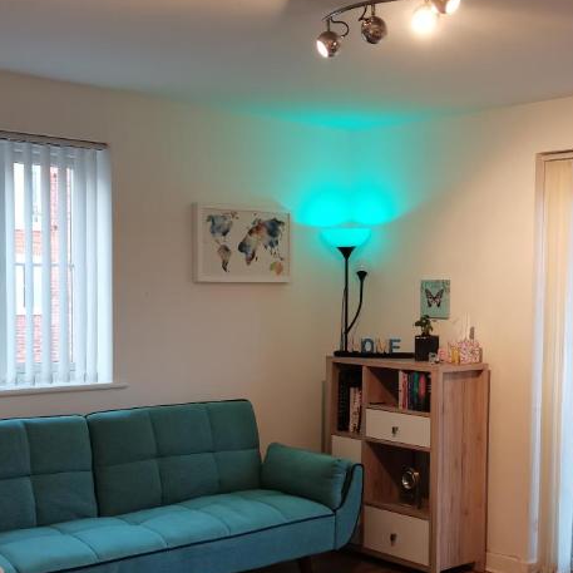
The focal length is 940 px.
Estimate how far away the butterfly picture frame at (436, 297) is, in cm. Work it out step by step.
Edge pixels: (435, 279), (435, 320)
Real size ≈ 22.7 cm
Size in the image = 320 - 279 = 41 px
Distance = focal length × real size / size in the image = 940 × 22.7 / 41 = 520.4 cm
